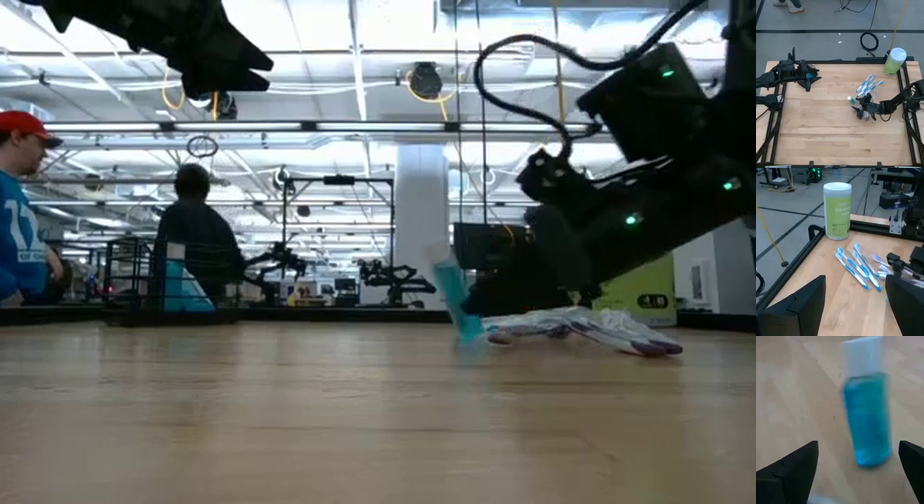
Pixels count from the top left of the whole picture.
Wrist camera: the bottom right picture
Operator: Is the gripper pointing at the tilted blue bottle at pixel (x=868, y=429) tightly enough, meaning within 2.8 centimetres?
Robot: yes
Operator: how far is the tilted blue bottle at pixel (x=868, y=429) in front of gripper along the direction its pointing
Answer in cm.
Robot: 0.6 centimetres
